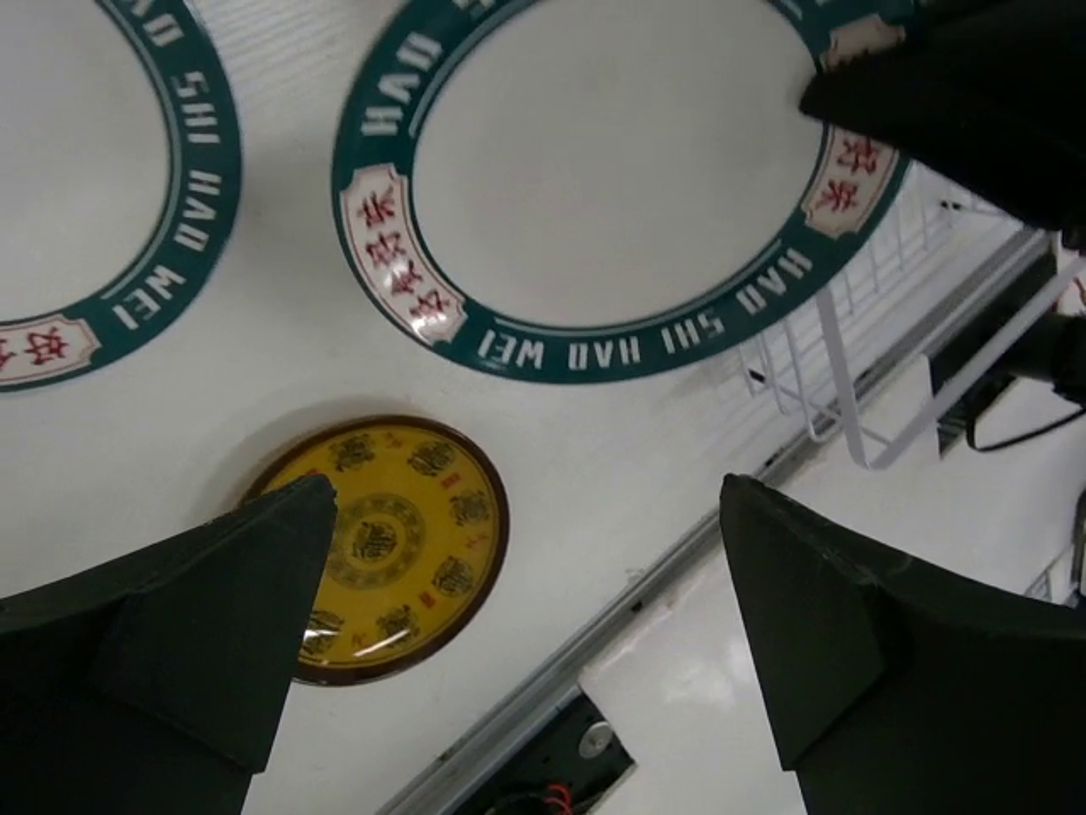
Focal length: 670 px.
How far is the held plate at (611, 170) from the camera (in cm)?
20.7
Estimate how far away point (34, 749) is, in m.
0.067
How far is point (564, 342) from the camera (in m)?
0.257
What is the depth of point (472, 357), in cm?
24.8
